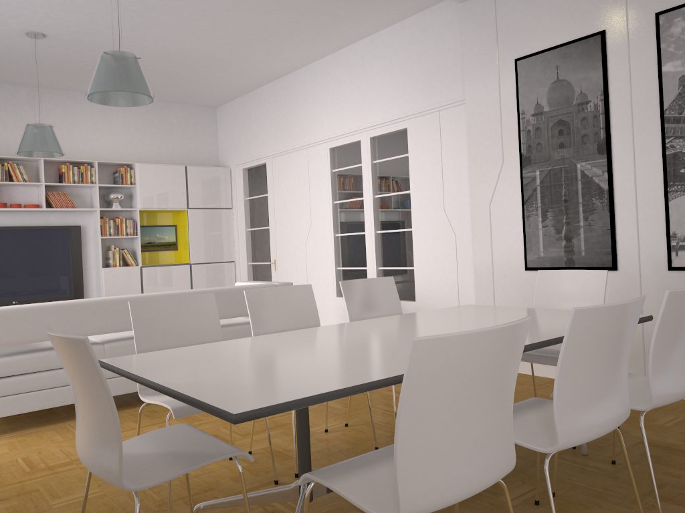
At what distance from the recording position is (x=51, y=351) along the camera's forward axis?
416 centimetres

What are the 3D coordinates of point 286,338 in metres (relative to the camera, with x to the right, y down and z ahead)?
(-0.27, 0.45, 2.86)

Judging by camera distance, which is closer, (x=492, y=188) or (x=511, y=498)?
(x=511, y=498)

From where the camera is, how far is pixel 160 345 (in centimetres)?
304

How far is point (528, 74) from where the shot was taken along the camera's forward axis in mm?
4867

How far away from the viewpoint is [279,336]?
2935 mm

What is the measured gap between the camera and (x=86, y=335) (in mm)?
4297

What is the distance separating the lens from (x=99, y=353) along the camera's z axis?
171 inches

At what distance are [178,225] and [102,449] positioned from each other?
751 cm

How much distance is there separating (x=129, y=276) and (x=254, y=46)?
3.66 meters

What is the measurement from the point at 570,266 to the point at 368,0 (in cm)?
312

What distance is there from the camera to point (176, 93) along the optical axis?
8655 mm

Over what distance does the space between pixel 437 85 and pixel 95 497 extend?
15.2ft

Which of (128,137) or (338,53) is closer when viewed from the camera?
(338,53)

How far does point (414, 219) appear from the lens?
20.4 feet

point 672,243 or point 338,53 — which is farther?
point 338,53

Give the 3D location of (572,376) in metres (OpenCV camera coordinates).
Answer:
(0.75, 0.43, 1.92)

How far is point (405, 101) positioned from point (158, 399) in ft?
14.4

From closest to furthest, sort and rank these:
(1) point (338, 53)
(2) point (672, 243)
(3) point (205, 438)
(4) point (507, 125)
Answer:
1. (3) point (205, 438)
2. (2) point (672, 243)
3. (4) point (507, 125)
4. (1) point (338, 53)

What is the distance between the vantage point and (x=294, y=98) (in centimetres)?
786

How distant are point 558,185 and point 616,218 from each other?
0.53 meters

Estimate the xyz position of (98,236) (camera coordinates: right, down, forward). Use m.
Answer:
(-3.31, -0.10, 8.06)

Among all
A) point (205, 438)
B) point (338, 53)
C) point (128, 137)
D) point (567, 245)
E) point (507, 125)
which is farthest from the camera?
point (128, 137)
